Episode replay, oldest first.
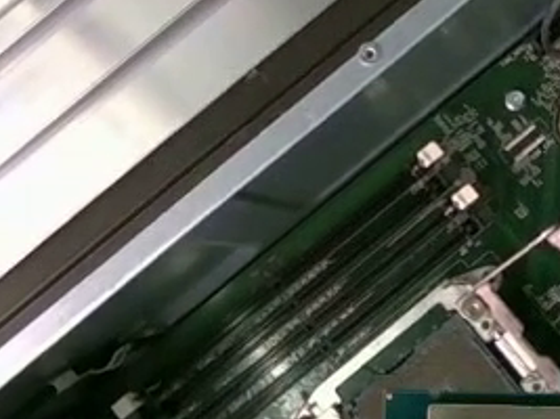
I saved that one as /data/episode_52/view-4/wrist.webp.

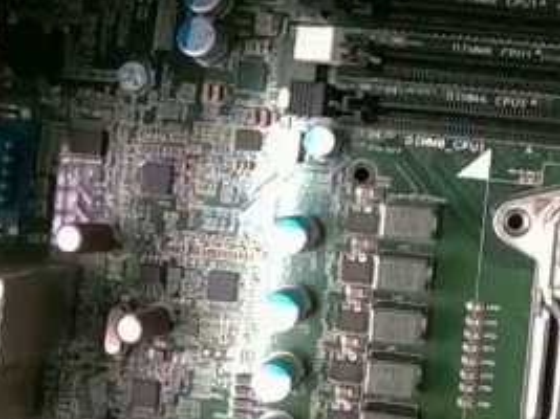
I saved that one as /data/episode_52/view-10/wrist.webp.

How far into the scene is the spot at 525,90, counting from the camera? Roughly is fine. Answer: 0.16 m from the camera.
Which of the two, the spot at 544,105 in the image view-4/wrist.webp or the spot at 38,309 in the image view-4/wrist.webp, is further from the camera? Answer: The spot at 544,105 in the image view-4/wrist.webp is more distant.
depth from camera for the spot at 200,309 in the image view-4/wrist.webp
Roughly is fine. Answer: Somewhere near 0.34 m.
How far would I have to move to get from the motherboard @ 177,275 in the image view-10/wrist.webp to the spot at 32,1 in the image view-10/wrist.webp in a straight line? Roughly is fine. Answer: Just about 0.07 m.
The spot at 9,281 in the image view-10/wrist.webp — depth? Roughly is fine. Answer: Roughly 0.16 m from the viewpoint.
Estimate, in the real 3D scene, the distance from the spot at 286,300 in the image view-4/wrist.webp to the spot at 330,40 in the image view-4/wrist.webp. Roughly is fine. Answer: 0.17 m
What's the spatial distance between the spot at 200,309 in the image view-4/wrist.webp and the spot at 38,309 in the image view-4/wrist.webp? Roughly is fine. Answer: 0.15 m or so.
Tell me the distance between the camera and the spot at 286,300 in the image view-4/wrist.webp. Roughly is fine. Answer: Around 0.33 m.
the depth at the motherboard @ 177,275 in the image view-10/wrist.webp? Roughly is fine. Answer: About 0.18 m from the camera.
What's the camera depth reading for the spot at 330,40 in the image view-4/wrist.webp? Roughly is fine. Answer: Estimated at 0.18 m.
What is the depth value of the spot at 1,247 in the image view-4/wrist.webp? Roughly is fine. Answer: About 0.38 m from the camera.
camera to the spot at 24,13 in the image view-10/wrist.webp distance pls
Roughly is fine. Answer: Approximately 0.18 m.
